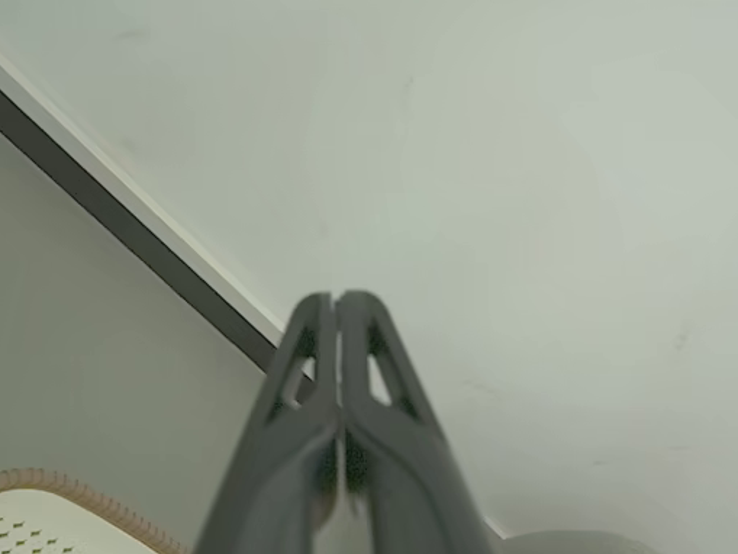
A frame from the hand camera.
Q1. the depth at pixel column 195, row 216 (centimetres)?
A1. ~77.0 centimeters

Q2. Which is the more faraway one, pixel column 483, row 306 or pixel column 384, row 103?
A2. pixel column 483, row 306

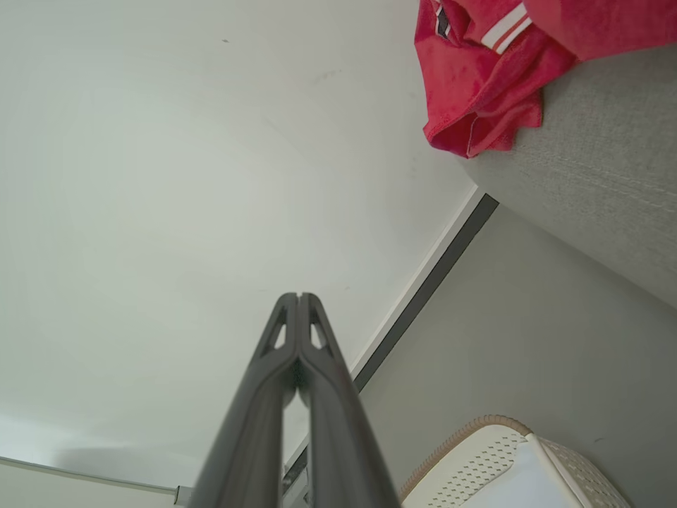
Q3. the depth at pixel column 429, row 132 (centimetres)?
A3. ~31.1 centimeters

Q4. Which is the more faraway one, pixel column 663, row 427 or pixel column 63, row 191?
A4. pixel column 63, row 191

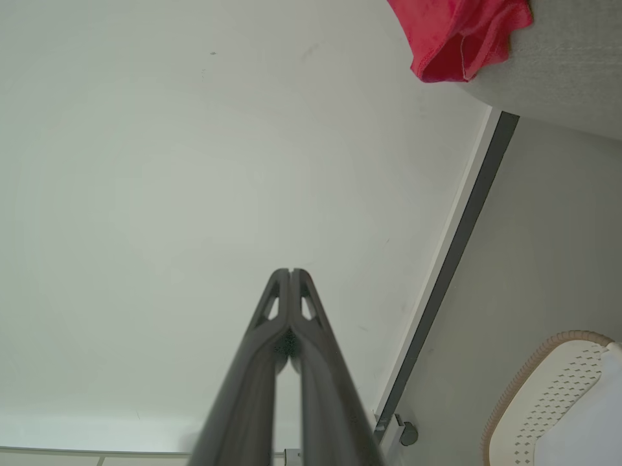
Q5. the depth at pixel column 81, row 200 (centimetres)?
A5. ~62.2 centimeters

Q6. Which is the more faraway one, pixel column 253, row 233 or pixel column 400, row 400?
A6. pixel column 400, row 400

